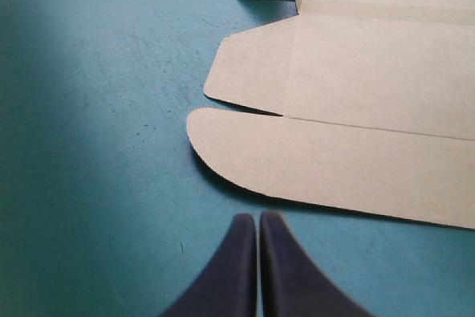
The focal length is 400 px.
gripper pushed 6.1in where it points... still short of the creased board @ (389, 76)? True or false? true
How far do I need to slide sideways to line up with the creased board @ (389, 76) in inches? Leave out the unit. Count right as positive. +6.3
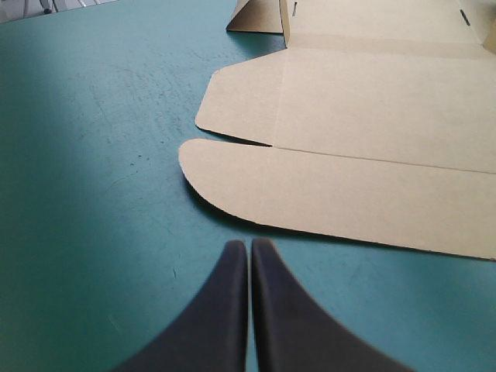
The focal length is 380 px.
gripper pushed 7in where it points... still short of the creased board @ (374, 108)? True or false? true
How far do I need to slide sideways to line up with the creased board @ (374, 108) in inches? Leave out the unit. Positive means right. +6.2
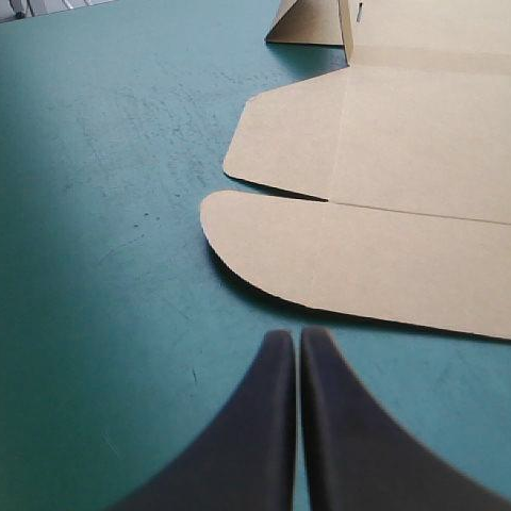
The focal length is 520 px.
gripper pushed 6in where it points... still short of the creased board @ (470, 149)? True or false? true
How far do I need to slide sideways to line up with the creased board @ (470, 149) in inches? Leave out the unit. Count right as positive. +6.2
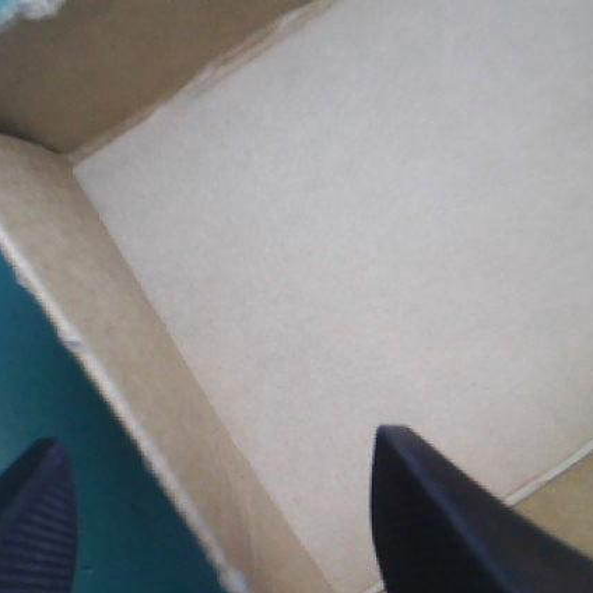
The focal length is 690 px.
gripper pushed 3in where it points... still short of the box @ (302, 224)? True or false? true
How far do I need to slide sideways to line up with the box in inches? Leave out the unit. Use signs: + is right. +1.2
